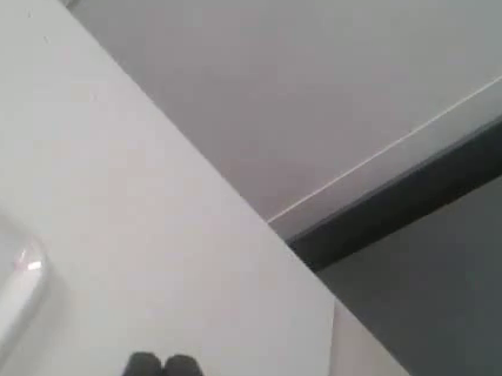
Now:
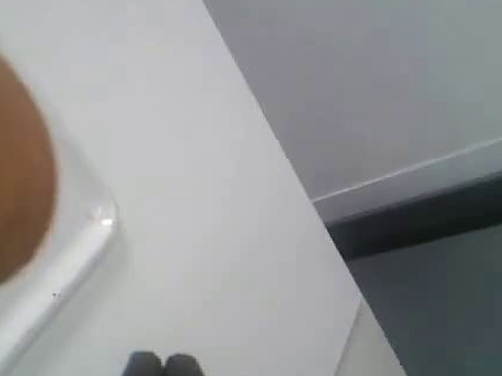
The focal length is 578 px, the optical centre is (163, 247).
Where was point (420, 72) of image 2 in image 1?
[332, 74]
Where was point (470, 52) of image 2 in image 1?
[374, 44]
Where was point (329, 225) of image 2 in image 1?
[288, 243]
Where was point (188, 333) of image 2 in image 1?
hidden
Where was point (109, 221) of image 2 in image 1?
[37, 263]
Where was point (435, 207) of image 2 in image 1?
[384, 200]
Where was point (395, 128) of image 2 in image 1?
[324, 133]
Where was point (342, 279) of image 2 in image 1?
[310, 283]
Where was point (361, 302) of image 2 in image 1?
[336, 303]
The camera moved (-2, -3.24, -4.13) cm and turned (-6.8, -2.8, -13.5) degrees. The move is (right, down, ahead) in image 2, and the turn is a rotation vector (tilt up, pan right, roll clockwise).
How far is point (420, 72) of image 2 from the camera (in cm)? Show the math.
Match in image 1: (332, 74)
Lens distortion: small
Corrected for the turn = (332, 74) rotated by (6.8, 2.8, 13.5) degrees = (417, 44)
Shift in y = 44 - 72 = -28 px
Pixels from centre = 44 - 247 = -203 px
Depth = (focal length * move down - pixels from centre * move ahead) / shift = (578 * (-3.24) - (-203) * (-4.13)) / (-28) = (-1872.72 - 838.39) / (-28) = -2711.11 / (-28) = 96.8 cm
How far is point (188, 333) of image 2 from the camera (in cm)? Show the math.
Match in image 1: hidden, so can't triangulate
Depth: about 46.3 cm
